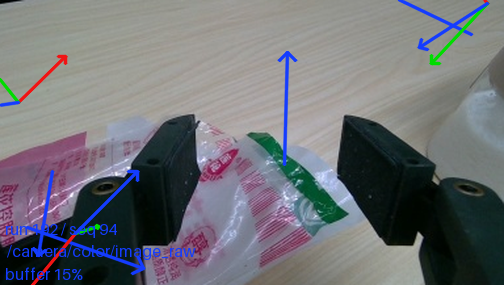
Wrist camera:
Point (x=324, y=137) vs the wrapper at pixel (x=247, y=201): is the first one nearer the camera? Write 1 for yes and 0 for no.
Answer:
0
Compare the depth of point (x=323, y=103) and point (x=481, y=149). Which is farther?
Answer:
point (x=323, y=103)
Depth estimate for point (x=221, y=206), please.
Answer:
approx. 14.1 cm
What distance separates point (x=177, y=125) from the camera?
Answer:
approx. 9.5 cm
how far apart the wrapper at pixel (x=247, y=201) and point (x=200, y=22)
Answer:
approx. 27.6 cm
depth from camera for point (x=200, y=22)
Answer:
approx. 34.3 cm
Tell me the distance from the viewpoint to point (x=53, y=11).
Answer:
approx. 34.5 cm
